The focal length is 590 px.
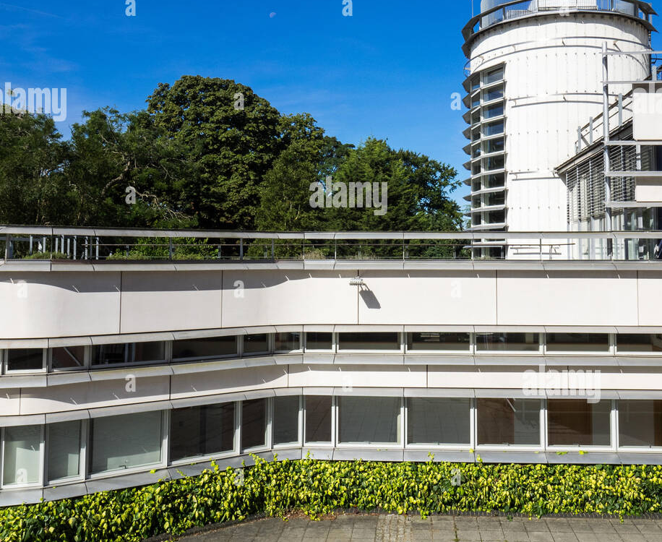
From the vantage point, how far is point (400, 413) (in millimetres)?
16561

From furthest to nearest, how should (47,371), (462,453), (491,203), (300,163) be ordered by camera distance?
(491,203) → (300,163) → (462,453) → (47,371)

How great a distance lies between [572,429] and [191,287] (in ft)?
35.6

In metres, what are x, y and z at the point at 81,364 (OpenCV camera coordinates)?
(-5.90, 2.19, 14.33)

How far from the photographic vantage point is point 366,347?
54.0 ft

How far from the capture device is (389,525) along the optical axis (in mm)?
15691

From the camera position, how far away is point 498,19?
153 feet

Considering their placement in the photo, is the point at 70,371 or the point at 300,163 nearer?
the point at 70,371

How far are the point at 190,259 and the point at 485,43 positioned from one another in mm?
40703

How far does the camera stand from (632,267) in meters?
15.3

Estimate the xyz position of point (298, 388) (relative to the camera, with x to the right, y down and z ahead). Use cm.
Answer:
(-89, 317, 1633)

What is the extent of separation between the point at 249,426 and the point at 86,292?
5.69 meters

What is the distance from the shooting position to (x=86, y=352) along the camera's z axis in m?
14.3

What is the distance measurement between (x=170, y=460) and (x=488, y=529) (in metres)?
8.25

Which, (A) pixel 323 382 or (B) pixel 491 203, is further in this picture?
(B) pixel 491 203

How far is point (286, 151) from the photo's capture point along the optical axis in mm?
45239

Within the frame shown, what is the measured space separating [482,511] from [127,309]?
1057 centimetres

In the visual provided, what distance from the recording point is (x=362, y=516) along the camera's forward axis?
52.9 feet

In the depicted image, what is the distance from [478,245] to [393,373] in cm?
417

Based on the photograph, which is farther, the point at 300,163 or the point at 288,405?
the point at 300,163

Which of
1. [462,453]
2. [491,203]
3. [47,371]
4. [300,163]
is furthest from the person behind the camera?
[491,203]

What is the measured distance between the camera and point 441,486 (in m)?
16.0

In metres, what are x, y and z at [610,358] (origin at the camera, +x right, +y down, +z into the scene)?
(7.47, 2.31, 15.75)
